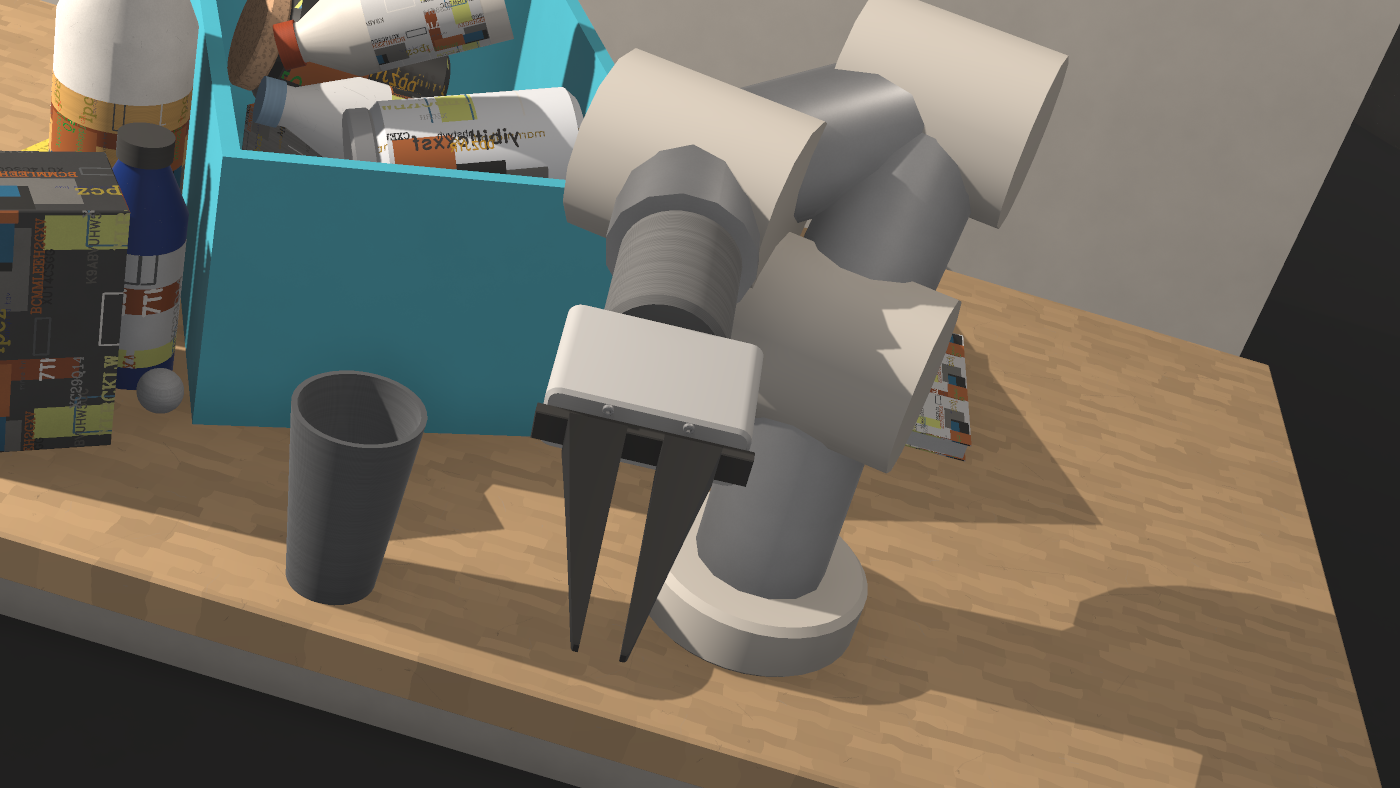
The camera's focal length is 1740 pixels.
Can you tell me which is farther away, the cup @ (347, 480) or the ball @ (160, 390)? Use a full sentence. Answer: Comparing the cup @ (347, 480) with the ball @ (160, 390), the object at greater depth is the ball.
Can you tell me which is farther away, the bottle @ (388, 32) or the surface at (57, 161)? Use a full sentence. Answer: Comparing the bottle @ (388, 32) with the surface at (57, 161), the object at greater depth is the bottle @ (388, 32).
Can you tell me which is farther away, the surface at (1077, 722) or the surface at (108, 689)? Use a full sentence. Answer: Comparing the surface at (1077, 722) with the surface at (108, 689), the object at greater depth is the surface at (108, 689).
